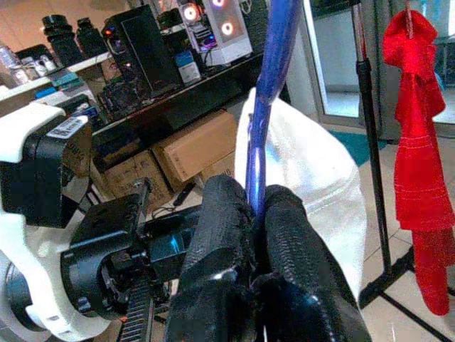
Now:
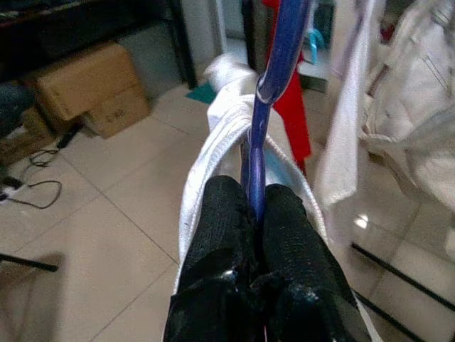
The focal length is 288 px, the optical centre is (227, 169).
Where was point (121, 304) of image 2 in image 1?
out of view
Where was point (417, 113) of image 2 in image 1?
out of view
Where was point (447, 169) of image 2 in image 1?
out of view
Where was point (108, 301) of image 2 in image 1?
out of view
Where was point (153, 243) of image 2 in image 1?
hidden
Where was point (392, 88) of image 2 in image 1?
out of view
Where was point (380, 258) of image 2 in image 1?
out of view
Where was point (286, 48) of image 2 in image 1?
on the gripper
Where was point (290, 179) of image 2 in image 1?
moved
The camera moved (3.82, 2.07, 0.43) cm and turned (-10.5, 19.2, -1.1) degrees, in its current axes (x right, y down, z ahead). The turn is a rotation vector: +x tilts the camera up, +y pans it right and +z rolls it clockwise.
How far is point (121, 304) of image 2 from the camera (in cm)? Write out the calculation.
In image 1: out of view, so can't triangulate
Depth by eye ≈ 88.1 cm
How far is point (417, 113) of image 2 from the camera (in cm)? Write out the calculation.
In image 1: out of view, so can't triangulate
Depth by eye ≈ 52.1 cm
